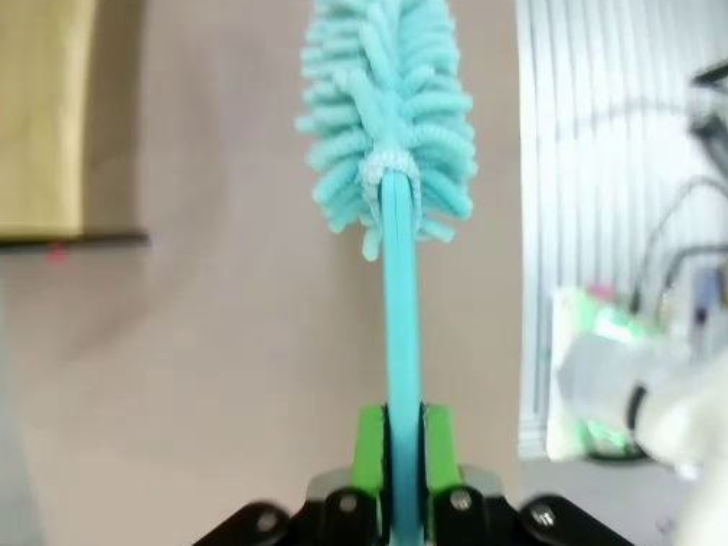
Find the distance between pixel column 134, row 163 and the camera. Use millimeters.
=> It's about 511 millimeters away.
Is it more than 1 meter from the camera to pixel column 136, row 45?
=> no
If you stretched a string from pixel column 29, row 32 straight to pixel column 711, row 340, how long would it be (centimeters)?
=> ~96.0 centimeters
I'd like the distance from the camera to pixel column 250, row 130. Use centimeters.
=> About 51.7 centimeters from the camera.
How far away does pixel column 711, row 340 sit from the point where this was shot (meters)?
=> The camera is 0.706 meters from pixel column 711, row 340.
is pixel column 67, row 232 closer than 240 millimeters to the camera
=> no
